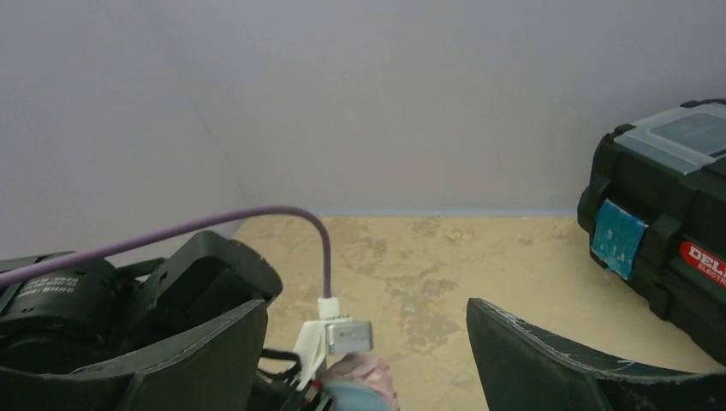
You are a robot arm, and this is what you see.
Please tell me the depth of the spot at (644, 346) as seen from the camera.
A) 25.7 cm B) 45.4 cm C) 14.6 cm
B
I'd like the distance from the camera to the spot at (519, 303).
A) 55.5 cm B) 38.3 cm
A
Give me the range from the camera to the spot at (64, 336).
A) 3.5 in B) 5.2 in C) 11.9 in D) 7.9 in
D
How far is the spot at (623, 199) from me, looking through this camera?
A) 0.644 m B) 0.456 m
B
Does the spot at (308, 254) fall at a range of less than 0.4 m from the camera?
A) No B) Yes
A
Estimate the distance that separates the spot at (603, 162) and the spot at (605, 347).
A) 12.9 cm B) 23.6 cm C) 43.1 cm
B
